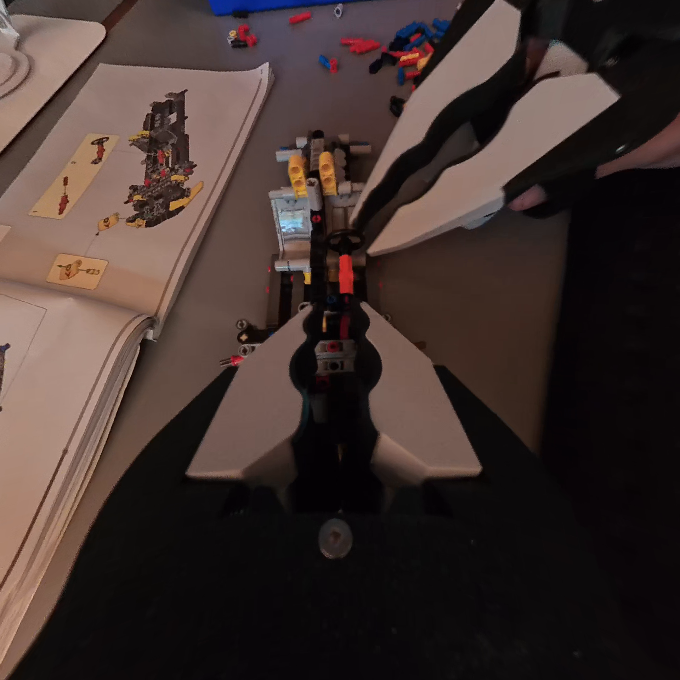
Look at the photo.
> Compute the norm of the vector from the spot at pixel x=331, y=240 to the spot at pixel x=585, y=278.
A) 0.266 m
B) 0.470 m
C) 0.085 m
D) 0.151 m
D
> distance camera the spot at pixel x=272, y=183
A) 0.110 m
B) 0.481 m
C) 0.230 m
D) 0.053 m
C
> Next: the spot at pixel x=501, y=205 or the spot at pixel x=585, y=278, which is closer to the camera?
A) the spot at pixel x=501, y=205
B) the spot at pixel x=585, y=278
A
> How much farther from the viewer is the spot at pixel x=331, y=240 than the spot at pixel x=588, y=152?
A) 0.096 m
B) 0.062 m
B
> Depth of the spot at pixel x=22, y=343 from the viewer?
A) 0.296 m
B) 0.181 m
B
